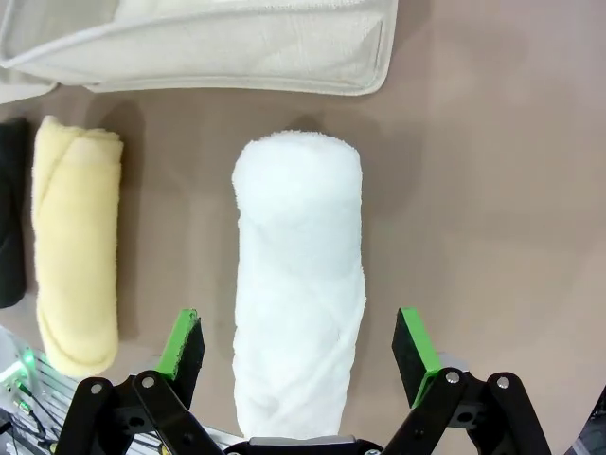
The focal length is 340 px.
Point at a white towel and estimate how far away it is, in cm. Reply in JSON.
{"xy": [298, 285], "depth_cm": 18.3}
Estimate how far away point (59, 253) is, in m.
0.220
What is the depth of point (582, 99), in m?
0.196
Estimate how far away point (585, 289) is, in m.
0.219
